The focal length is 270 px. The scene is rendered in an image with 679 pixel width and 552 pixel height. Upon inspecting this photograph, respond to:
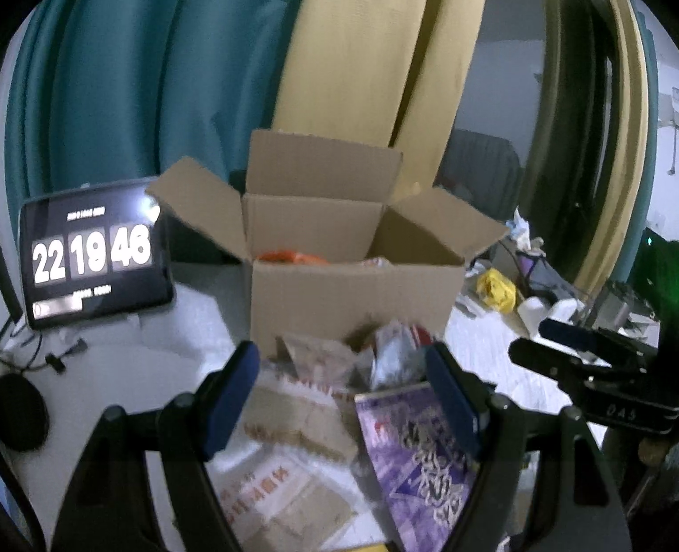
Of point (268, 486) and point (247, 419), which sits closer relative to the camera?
point (268, 486)

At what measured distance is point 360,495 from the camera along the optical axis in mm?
166

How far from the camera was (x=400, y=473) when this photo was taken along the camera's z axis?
17.2cm

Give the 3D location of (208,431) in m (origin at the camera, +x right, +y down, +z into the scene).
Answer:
(-0.038, 0.045, 0.063)

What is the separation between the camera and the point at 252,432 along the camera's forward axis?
0.19 meters

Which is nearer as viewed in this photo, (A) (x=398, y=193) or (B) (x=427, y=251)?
(B) (x=427, y=251)

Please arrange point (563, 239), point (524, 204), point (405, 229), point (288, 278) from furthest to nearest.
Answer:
point (524, 204) > point (563, 239) > point (405, 229) > point (288, 278)

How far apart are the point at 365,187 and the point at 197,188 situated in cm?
29.4

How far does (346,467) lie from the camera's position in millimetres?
186

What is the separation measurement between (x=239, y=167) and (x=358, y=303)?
309 mm

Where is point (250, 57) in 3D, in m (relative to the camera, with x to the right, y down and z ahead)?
(-0.142, -0.348, 0.313)

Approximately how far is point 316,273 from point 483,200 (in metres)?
1.07

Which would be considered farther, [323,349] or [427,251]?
[427,251]

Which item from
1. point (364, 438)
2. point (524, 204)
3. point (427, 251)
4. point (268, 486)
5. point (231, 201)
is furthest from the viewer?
point (524, 204)

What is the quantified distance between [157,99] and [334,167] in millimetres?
307

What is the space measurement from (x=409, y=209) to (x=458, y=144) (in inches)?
25.02

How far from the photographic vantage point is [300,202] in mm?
447

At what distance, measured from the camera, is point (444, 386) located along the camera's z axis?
9.0 cm

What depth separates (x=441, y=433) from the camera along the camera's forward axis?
209mm

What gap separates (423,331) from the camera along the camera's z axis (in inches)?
8.46

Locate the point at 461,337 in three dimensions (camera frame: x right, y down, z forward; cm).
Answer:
(19.5, 9.8, 39.8)

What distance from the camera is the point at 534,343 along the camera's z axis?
13.4cm

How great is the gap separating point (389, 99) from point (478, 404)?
1.444 feet
